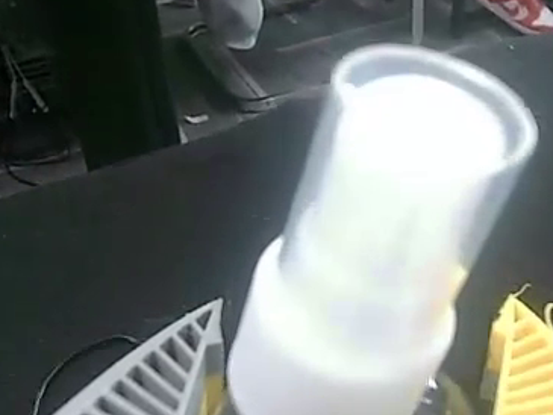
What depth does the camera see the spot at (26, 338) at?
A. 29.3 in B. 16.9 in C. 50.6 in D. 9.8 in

D

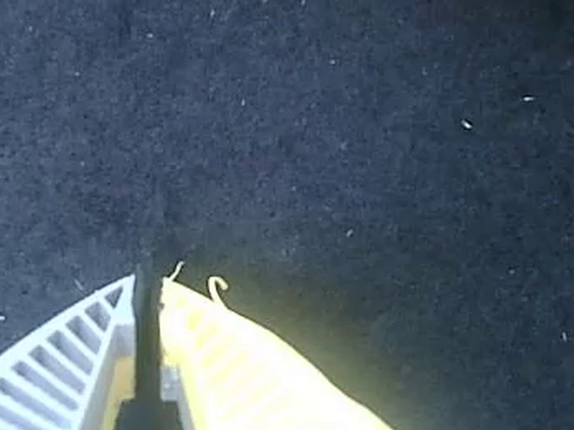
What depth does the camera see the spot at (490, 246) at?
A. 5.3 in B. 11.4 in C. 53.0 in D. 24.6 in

A

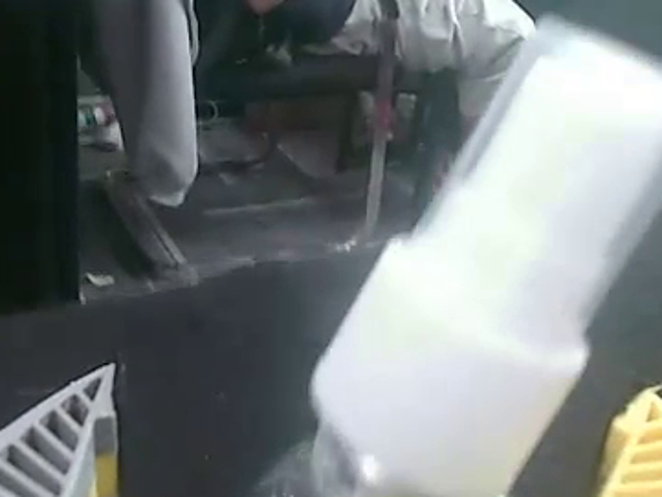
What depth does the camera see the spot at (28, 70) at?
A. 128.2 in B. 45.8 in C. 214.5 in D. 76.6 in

B

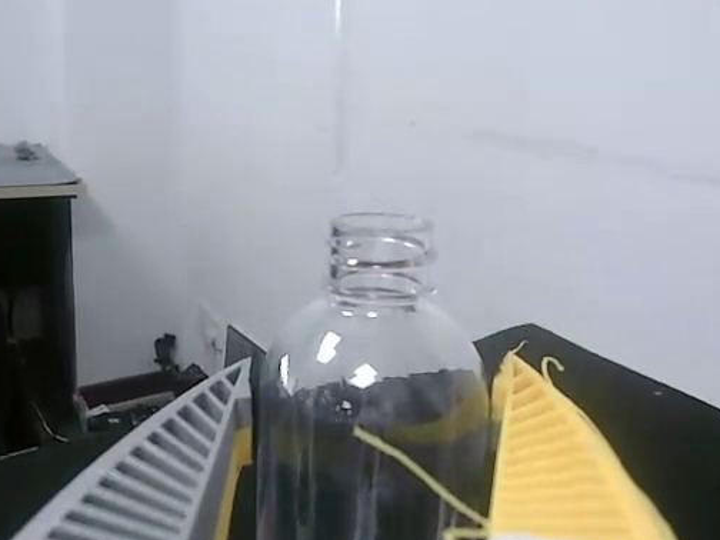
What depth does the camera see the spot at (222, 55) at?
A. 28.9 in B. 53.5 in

B

